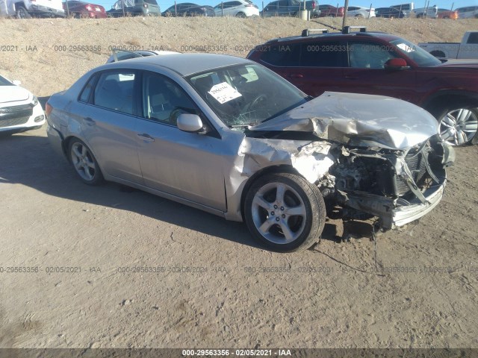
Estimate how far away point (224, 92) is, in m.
4.21
